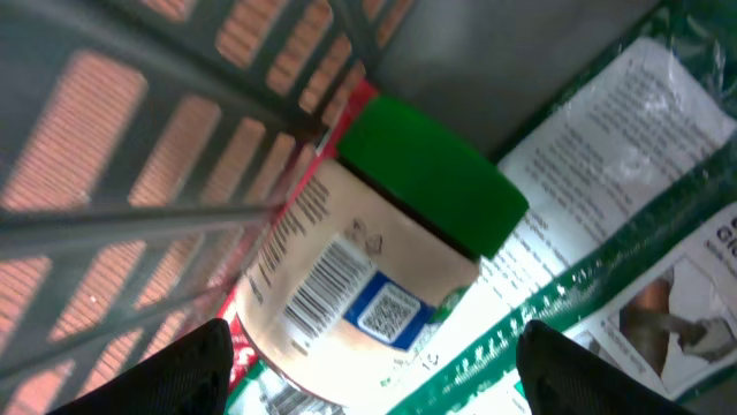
- If I'm looking through this camera, how far away is the green-lidded jar at <380, 231> in millimeters?
- I'd say 99mm.
- From this vantage point, how far off is the spot at <349, 232> in millimeters?
- Depth: 100mm.
- When you look at this picture and think about how far things are from the camera, which would you say is nearer, the spot at <364, 385> or the spot at <103, 232>?
- The spot at <103, 232>.
